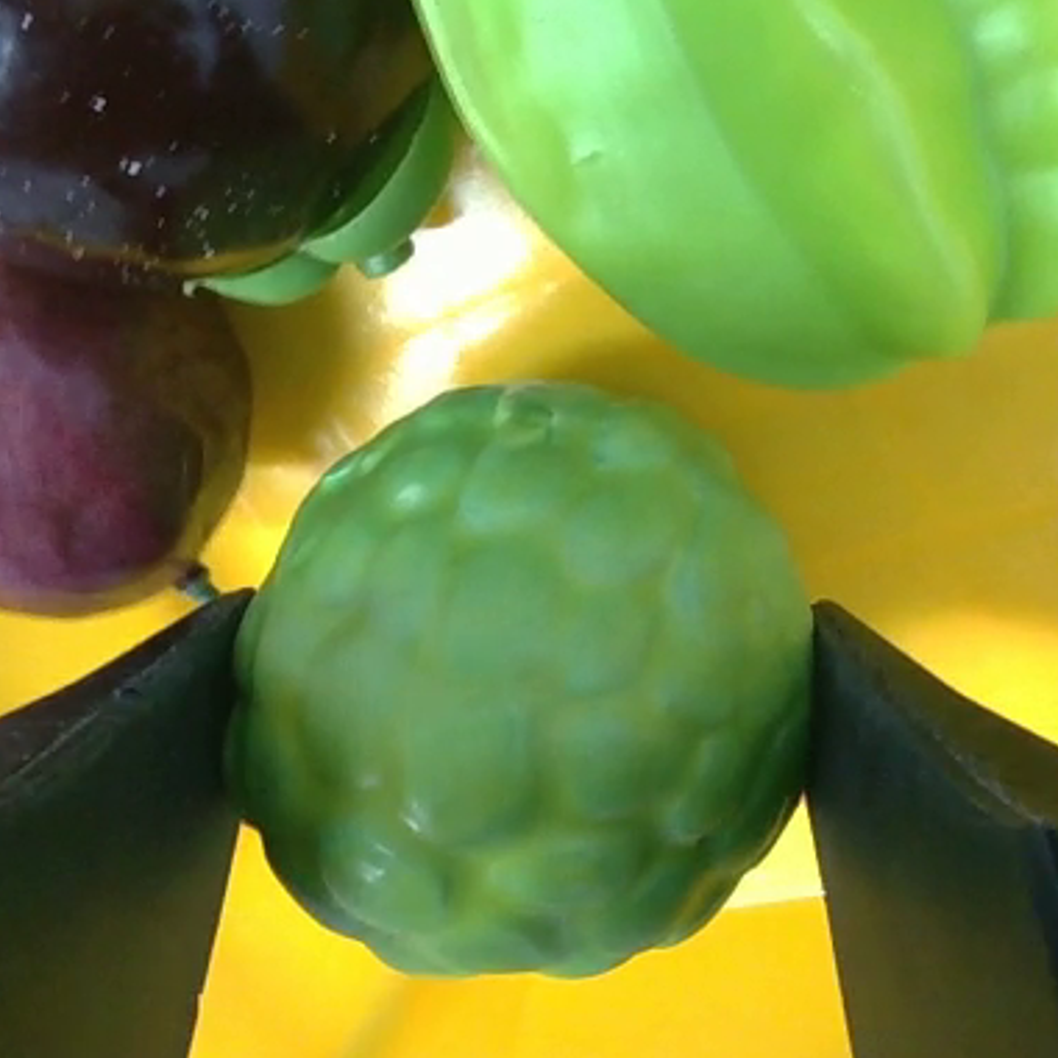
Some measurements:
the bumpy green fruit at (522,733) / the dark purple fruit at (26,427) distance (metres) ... 0.07
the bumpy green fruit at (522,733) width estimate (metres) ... 0.06
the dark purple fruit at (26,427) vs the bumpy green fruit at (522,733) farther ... dark purple fruit
